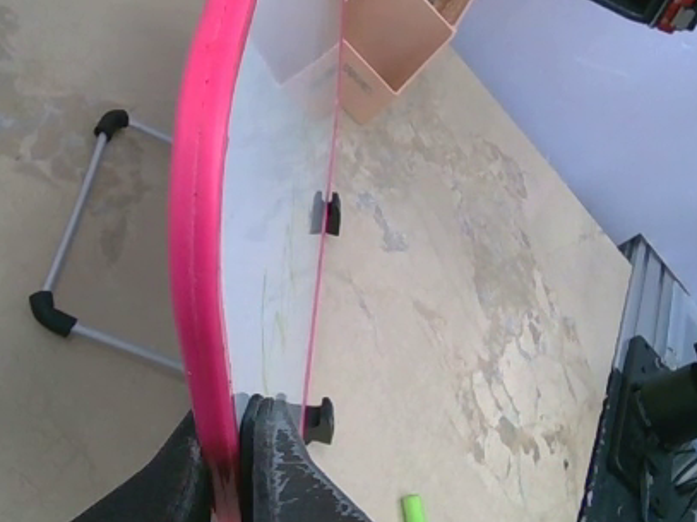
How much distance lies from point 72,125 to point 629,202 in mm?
708

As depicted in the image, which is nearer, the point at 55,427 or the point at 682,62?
the point at 55,427

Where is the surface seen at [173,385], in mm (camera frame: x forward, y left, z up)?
(373, 91, -65)

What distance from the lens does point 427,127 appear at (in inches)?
28.03

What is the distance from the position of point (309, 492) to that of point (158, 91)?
421mm

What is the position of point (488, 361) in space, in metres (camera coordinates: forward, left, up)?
(0.588, -0.109, -0.080)

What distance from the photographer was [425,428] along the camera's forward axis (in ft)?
1.62

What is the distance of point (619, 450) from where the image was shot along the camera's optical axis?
632 millimetres

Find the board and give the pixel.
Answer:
[273, 219]

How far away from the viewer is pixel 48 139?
395mm

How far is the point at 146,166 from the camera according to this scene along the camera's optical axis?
1.426ft

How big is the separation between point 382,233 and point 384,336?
0.311 feet

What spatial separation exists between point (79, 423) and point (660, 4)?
324mm

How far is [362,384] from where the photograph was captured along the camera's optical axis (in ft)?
1.55

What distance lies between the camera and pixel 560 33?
2.784 ft

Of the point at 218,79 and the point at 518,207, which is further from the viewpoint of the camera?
the point at 518,207

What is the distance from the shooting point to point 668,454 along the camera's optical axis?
673 millimetres

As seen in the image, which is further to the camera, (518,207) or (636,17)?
(518,207)
